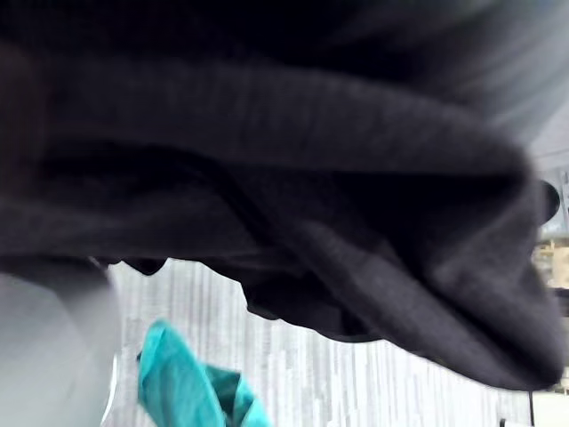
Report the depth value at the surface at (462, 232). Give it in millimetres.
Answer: ~62 millimetres
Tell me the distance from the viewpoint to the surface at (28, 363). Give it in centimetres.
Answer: ~9.3 centimetres
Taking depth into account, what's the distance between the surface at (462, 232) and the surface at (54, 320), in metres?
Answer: ~0.135 metres
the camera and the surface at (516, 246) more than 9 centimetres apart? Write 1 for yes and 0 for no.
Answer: 0
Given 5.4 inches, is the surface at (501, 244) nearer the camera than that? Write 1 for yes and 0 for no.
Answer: 1
